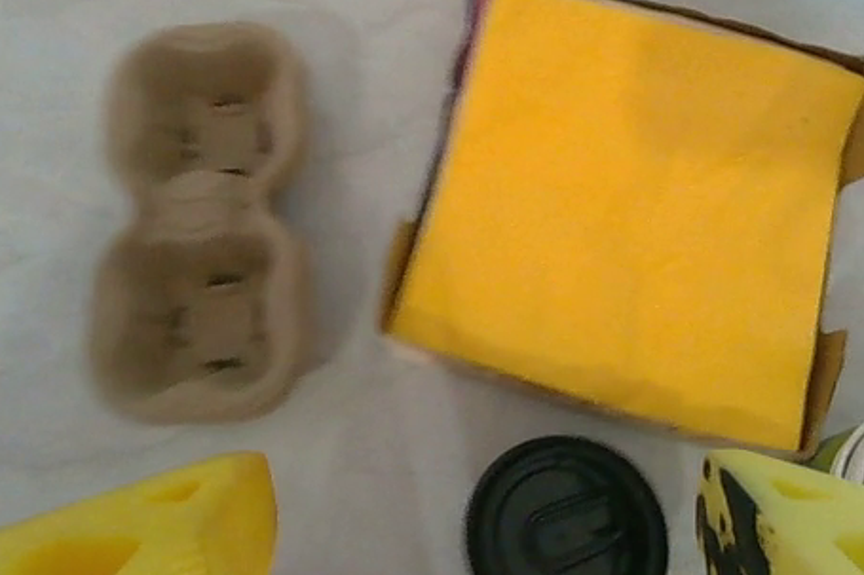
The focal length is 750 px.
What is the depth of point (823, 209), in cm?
37.8
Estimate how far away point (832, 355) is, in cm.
33.9
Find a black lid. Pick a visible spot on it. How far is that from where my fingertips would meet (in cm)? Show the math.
Where the fingertips would meet: pixel (483, 490), depth ≈ 9.3 cm
Black lid: pixel (566, 543), depth ≈ 34.3 cm
Ahead = object depth − fingertip depth = 34.3 − 9.3 = 25.0 cm
Right of the fingertips ≈ 4.2 cm
Down from the fingertips ≈ 11.9 cm
Distance = √(ahead² + right² + down²) = √(25.0² + 4.2² + 11.9²) = 28.0 cm
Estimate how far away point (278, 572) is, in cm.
37.4
